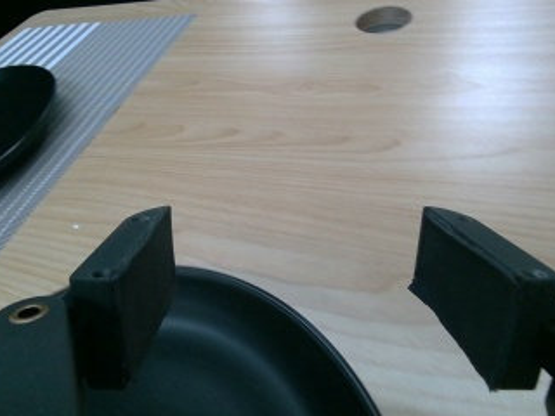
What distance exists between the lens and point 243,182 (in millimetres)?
253

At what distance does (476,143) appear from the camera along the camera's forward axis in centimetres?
23.3

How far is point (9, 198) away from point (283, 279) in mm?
244

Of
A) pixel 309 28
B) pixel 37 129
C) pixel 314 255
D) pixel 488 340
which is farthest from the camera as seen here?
pixel 309 28

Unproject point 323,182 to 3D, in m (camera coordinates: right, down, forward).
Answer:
(0.029, -0.016, 0.239)

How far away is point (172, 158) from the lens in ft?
0.934

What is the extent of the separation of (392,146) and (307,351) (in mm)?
151

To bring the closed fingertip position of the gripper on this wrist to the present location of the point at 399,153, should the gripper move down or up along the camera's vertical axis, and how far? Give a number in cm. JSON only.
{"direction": "up", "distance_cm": 4.1}

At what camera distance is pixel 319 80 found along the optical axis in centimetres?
30.7

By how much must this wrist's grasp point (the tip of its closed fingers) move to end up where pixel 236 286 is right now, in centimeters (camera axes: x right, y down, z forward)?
(-2.3, 2.8, 5.1)

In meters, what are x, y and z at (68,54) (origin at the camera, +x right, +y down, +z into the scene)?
(-0.255, -0.187, 0.449)

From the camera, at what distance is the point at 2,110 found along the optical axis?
0.385 m

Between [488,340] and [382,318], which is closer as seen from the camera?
[488,340]

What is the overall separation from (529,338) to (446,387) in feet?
0.342

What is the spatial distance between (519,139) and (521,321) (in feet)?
0.651

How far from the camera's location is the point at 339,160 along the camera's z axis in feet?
0.812

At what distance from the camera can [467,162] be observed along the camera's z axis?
225 mm

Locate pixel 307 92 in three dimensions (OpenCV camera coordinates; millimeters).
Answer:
(24, -92, 300)

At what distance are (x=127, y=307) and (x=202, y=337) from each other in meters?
0.109

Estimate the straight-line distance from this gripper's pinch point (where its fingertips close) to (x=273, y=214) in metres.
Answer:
0.120

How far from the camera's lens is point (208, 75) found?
349 millimetres

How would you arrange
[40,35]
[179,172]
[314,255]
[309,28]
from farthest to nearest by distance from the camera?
[40,35] > [309,28] > [179,172] > [314,255]

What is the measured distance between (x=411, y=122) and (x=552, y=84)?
0.303ft

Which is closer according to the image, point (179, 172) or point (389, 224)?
point (389, 224)

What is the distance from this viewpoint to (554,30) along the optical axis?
0.929ft

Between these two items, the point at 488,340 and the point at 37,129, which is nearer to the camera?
the point at 488,340

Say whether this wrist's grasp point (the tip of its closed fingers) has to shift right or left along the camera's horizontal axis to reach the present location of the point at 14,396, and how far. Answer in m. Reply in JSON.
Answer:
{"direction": "left", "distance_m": 0.039}
